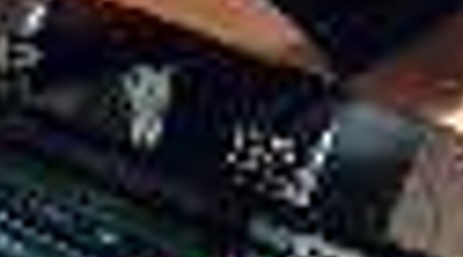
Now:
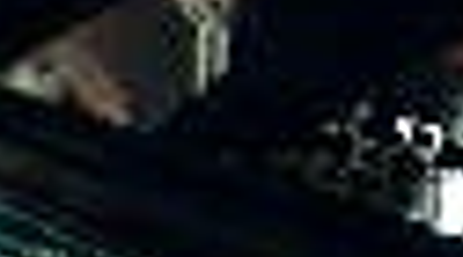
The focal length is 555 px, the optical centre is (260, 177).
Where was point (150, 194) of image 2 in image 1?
[133, 163]
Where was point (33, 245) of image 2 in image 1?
[25, 203]
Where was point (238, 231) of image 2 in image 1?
[182, 184]
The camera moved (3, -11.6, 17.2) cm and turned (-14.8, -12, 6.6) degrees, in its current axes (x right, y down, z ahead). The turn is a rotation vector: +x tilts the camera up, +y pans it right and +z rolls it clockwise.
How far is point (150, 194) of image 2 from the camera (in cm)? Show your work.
In image 1: (133, 163)
Lens distortion: small
With the camera's turn undone = (133, 163) rotated by (14.8, 12, -6.6) degrees = (240, 26)
Shift in y = 26 - 194 = -168 px
Pixels from centre = 26 - 177 = -151 px
Depth = (focal length * move down - pixels from centre * move ahead) / shift = (555 * (-11.6) - (-151) * 17.2) / (-168) = (-6438 - (-2597.2)) / (-168) = -3840.8 / (-168) = 22.9 cm
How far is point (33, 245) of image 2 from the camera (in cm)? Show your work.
In image 1: (25, 203)
Lens distortion: too large to triangulate
Depth by eye ~ 29.0 cm
